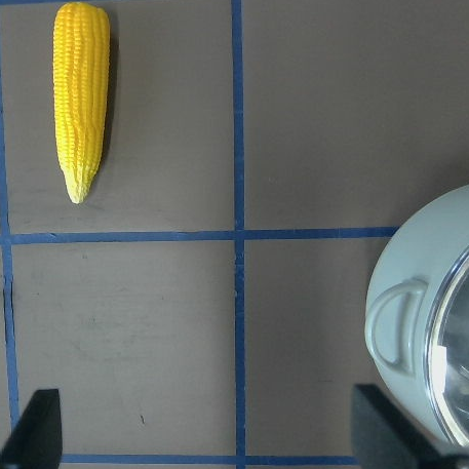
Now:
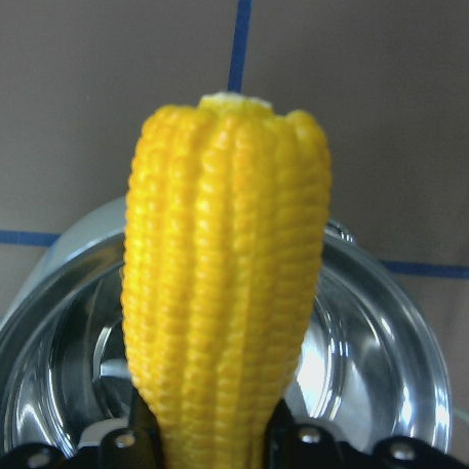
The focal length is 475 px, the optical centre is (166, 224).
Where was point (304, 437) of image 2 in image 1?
on the gripper
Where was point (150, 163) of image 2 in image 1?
moved
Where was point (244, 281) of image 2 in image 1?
moved
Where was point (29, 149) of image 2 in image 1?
[342, 167]
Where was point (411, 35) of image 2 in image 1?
out of view
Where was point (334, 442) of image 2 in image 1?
on the gripper
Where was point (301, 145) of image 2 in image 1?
moved
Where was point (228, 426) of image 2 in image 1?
moved
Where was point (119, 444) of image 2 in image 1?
on the gripper
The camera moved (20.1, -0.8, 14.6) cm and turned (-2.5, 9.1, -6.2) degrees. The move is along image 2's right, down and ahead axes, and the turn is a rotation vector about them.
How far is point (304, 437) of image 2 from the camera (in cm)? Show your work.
Match in image 1: it moves with the camera, so can't triangulate
Estimated depth ≈ 11.2 cm
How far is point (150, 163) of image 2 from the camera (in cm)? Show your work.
Match in image 1: it moved, so can't triangulate
Estimated depth ≈ 10.4 cm
